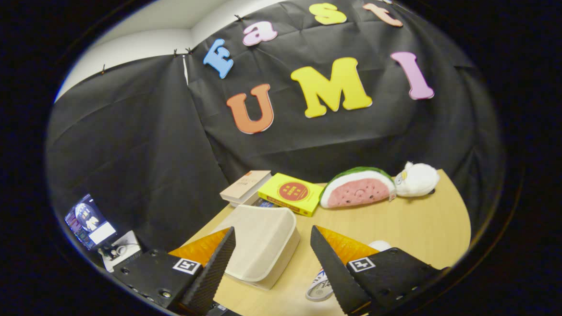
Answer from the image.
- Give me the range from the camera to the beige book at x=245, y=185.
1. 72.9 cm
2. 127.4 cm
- 1
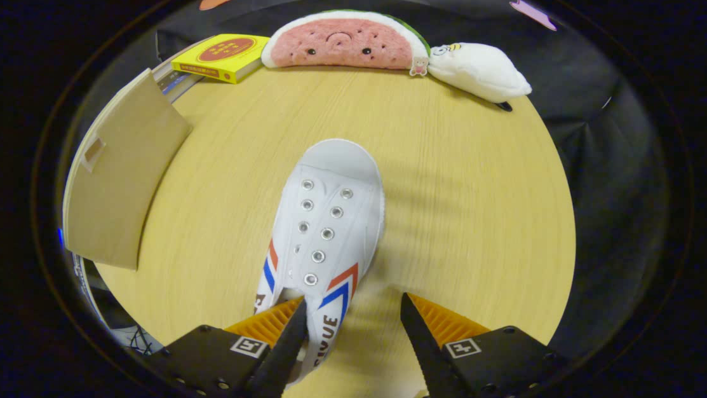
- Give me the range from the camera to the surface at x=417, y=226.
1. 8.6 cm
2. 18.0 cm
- 2
